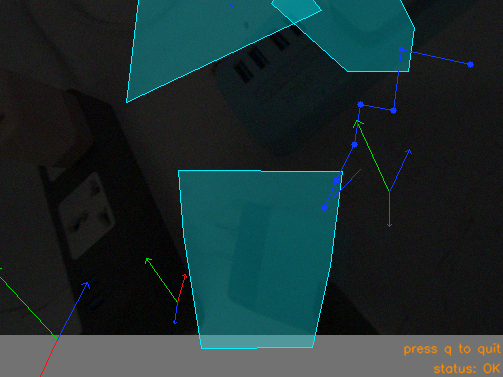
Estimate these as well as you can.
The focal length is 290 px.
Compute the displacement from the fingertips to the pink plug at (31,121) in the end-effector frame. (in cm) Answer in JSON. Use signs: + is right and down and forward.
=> {"right_cm": -9.2, "down_cm": -2.9, "forward_cm": 6.8}
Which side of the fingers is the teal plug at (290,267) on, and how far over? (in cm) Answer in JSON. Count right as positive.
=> {"right_cm": 2.8}
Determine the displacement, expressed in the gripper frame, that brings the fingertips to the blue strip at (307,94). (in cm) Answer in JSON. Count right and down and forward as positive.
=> {"right_cm": 3.8, "down_cm": -4.5, "forward_cm": 5.8}
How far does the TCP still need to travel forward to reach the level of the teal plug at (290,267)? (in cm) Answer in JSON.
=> {"answer_cm": 2.0}
